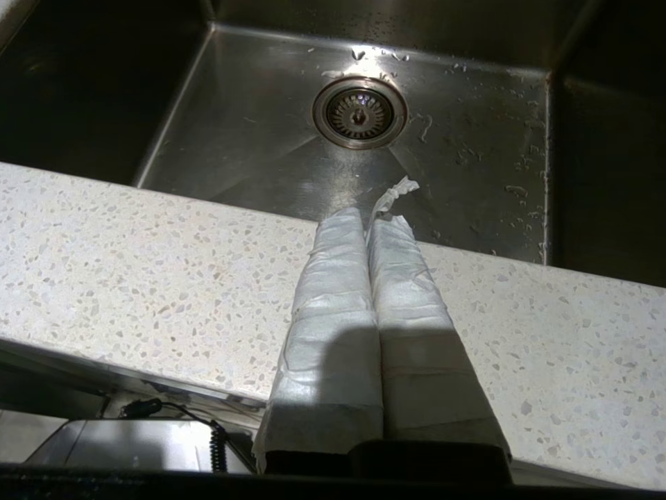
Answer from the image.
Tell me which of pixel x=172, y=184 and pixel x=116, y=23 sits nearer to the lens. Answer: pixel x=116, y=23
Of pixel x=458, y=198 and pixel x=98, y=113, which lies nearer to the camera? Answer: pixel x=98, y=113
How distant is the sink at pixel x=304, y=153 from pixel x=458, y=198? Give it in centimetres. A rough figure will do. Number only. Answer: 19
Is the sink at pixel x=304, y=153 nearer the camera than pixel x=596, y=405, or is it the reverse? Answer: pixel x=596, y=405
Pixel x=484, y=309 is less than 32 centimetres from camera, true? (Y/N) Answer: Y
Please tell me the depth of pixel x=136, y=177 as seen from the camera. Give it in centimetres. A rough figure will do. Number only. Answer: 51
